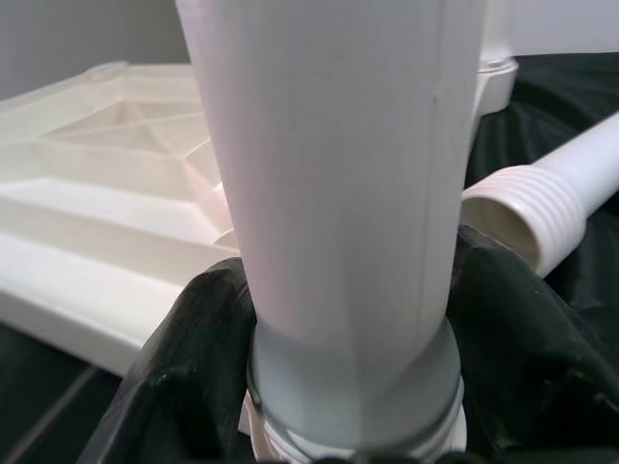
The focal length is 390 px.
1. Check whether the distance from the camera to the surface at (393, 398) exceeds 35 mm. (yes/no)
Yes
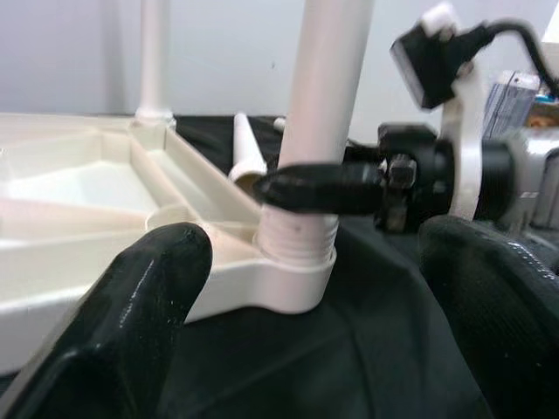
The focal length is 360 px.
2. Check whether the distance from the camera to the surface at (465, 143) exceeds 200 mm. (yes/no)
No
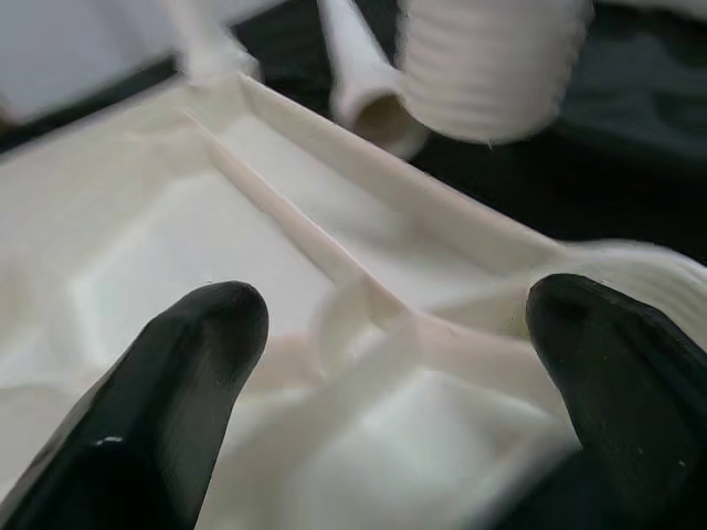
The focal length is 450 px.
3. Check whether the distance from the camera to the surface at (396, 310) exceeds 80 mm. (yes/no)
Yes
